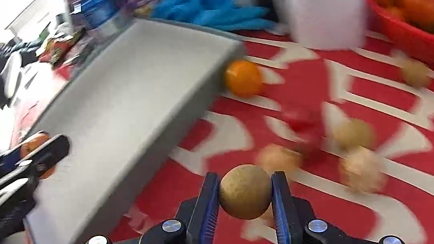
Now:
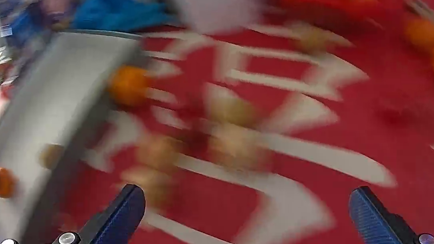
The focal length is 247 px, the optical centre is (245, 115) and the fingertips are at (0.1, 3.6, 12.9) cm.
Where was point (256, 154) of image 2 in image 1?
[378, 176]
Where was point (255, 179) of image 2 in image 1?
[371, 200]
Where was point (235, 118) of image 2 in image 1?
[360, 139]
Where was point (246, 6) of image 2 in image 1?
[354, 28]
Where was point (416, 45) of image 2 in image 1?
out of view
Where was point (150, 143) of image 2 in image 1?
[259, 151]
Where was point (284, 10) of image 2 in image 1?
[390, 39]
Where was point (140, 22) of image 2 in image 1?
[236, 24]
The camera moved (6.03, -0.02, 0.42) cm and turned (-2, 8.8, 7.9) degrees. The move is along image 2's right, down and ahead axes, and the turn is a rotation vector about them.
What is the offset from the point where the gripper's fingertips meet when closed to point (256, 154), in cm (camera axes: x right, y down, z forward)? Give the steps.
Match in image 1: (378, 176)
Lens distortion: too large to triangulate
Depth by eye ≈ 14.8 cm
Right of the camera = (x − centre x) × depth ÷ focal length = (256 − 245) × 14.8 ÷ 247 = 0.7 cm
Down from the camera = (y − centre y) × depth ÷ focal length = (154 − 115) × 14.8 ÷ 247 = 2.3 cm
From the fingertips = (right, down, depth) − fingertips = (0.7, 2.3, 14.8) − (0.1, 3.6, 12.9) = (0.6, -1.3, 1.9) cm
Is that point where the fingertips would close? no
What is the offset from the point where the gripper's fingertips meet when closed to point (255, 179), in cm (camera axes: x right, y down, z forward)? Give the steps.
Match in image 1: (371, 200)
Lens distortion: too large to triangulate
Depth by eye ≈ 15.7 cm
Right of the camera = (x − centre x) × depth ÷ focal length = (255 − 245) × 15.7 ÷ 247 = 0.6 cm
Down from the camera = (y − centre y) × depth ÷ focal length = (179 − 115) × 15.7 ÷ 247 = 4.1 cm
From the fingertips = (right, down, depth) − fingertips = (0.6, 4.1, 15.7) − (0.1, 3.6, 12.9) = (0.5, 0.5, 2.8) cm
Is that point where the fingertips would close? no
